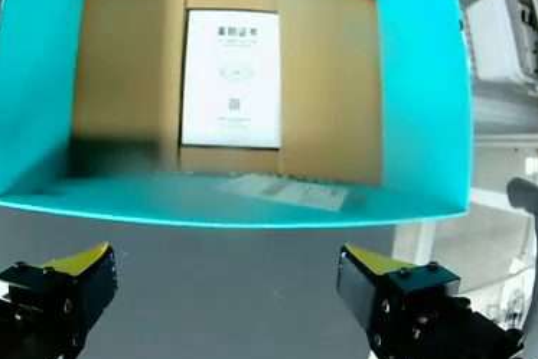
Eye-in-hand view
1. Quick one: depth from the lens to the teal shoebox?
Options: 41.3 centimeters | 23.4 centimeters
23.4 centimeters
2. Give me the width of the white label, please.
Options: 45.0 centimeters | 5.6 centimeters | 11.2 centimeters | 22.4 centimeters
11.2 centimeters
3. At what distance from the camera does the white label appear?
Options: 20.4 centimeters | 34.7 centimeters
34.7 centimeters
